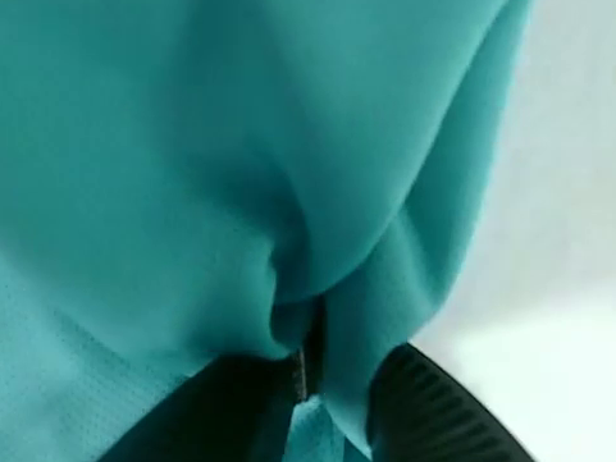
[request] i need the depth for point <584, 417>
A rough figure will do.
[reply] Point <584, 417> sits about 11 cm away.
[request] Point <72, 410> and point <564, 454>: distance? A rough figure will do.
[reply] Best guess: 11 cm.
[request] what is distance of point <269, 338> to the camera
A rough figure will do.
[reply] It's 11 cm away.
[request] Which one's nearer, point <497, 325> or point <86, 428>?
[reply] point <497, 325>
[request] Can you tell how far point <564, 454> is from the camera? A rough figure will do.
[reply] Its depth is about 12 cm.
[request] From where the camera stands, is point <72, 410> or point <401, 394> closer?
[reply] point <401, 394>
